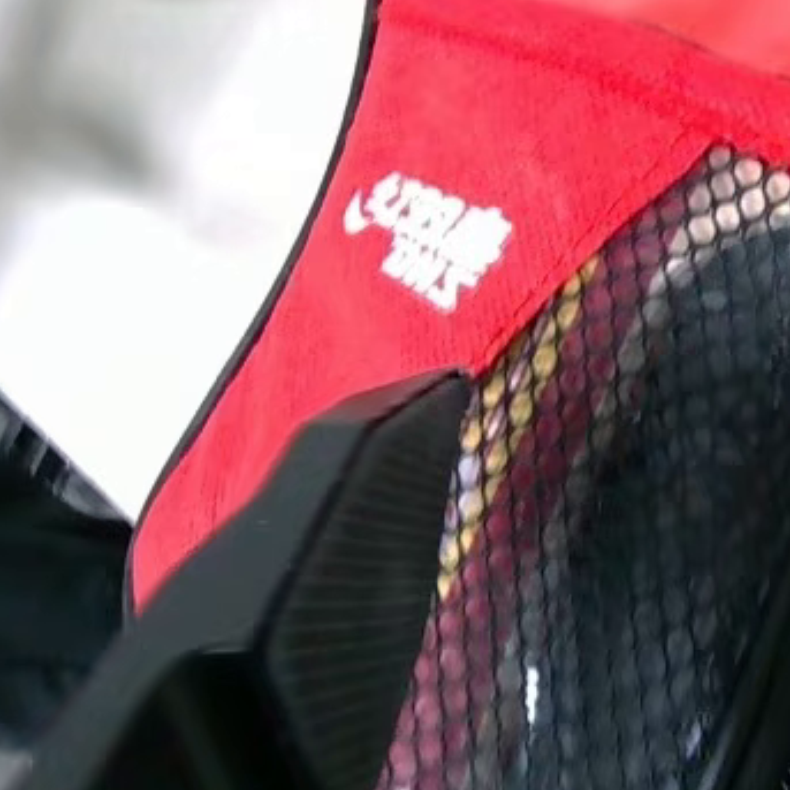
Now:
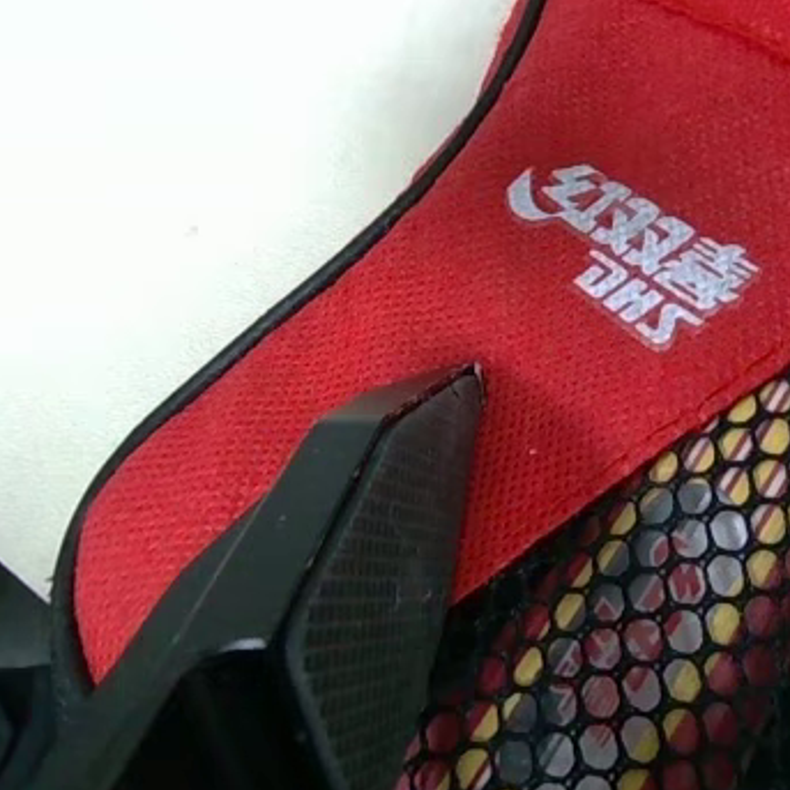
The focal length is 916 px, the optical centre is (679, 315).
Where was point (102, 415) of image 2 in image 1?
hidden
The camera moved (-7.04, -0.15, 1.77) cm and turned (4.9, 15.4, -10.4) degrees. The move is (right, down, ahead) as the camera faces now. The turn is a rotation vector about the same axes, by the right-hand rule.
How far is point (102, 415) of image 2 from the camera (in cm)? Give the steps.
Match in image 1: hidden, so can't triangulate
Estimated depth ≈ 15.5 cm
